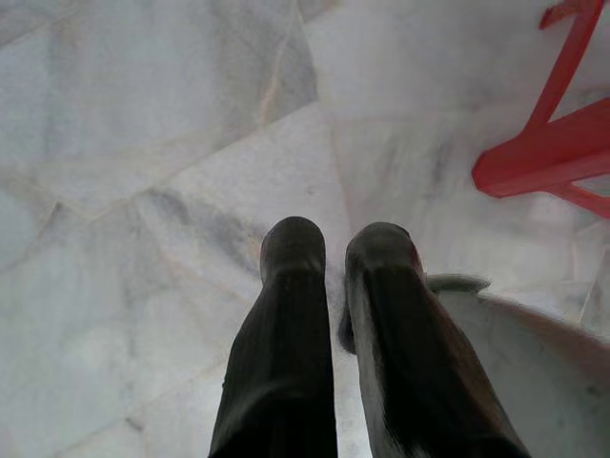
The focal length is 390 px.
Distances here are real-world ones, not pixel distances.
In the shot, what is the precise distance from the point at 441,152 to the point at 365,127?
5.26 inches

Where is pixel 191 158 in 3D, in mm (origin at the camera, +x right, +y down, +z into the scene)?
(-197, -117, 648)

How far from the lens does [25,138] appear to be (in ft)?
2.129

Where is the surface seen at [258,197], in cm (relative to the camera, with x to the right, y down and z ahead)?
(-8.4, -5.1, 64.6)

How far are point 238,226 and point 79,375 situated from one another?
0.369 m

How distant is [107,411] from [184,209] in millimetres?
366

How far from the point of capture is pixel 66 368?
650 millimetres

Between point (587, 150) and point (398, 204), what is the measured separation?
275mm

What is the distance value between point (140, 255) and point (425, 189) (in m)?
0.488

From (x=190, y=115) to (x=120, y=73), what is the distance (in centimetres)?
14.0

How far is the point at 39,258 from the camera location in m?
0.648

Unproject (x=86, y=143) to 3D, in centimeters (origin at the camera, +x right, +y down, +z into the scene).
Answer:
(-37.6, -14.4, 64.9)

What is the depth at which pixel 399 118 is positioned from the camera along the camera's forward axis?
64.5 cm

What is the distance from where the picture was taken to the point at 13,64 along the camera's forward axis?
0.651 meters

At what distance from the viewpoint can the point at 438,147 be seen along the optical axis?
64.5 cm

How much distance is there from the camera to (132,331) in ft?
2.128

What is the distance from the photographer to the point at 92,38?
652 millimetres

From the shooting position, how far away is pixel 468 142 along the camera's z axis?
2.117 ft
